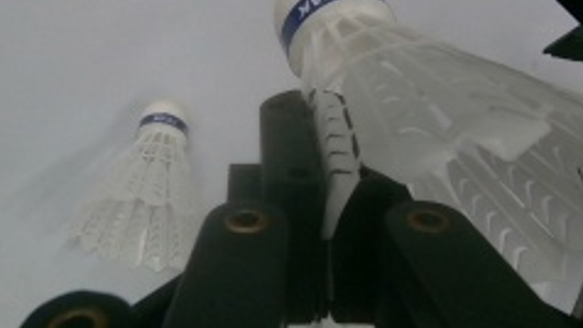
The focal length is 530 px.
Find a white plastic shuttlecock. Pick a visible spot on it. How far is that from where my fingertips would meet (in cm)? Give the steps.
Where the fingertips would meet: at (300, 138), depth ≈ 11.4 cm
White plastic shuttlecock: at (153, 199), depth ≈ 25.7 cm
Ahead = object depth - fingertip depth = 25.7 - 11.4 = 14.3 cm
Right of the fingertips ≈ -5.9 cm
Down from the fingertips ≈ 3.9 cm
Total distance = sqrt(ahead^2 + right^2 + down^2) = sqrt(14.3^2 + (-5.9)^2 + 3.9^2) = 16.0 cm
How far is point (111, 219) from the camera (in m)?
0.263
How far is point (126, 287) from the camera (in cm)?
25.4
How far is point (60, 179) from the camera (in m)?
0.262
